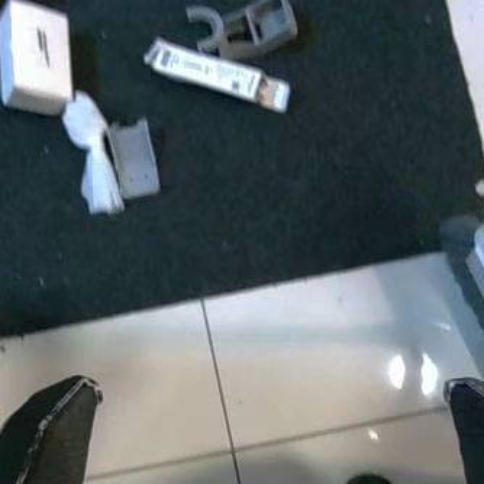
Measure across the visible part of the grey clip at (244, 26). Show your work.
Actual size ≈ 9.7 cm
Endpoints: (210, 34), (292, 17)
Size in the image = √((292 - 210)² + (34 - 17)²) = 84 px
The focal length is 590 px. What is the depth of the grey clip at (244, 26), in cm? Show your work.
Distance = focal length · actual size / size in the image = 590 · 9.7 / 84 = 68.1 cm
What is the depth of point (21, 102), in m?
0.67
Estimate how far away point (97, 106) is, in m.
0.70
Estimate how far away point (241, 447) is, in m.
0.69
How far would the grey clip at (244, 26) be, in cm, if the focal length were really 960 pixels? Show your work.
Distance = focal length · actual size / size in the image = 960 · 9.7 / 84 = 110.9 cm
